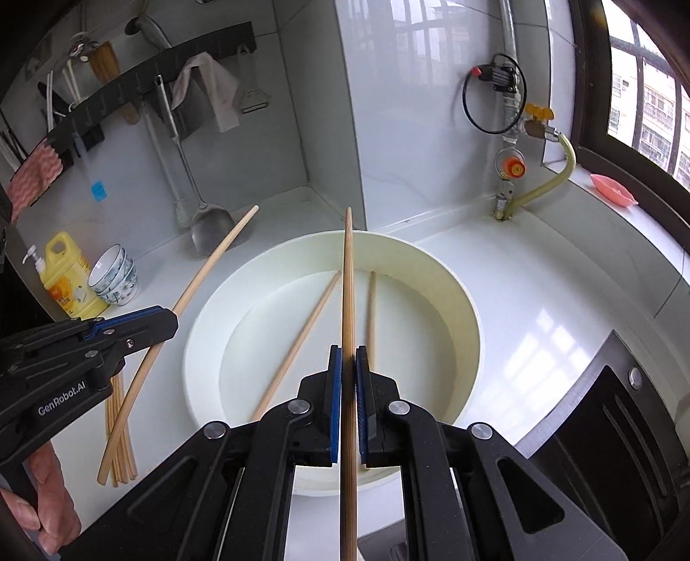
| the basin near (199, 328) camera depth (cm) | 25.8 |
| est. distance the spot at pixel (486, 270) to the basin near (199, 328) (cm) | 39.6 |
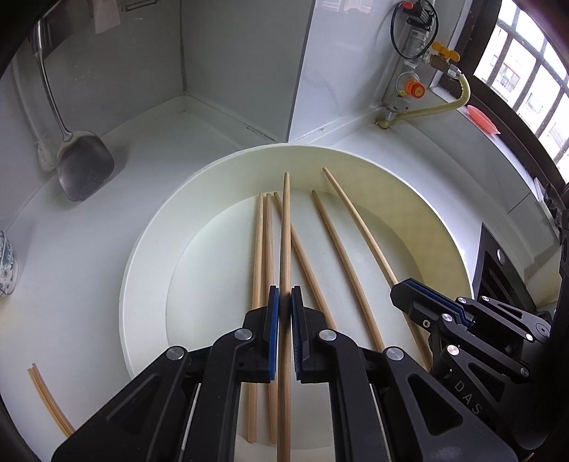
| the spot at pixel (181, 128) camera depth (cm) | 32.1 |
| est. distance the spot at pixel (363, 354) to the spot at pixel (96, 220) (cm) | 33.1 |
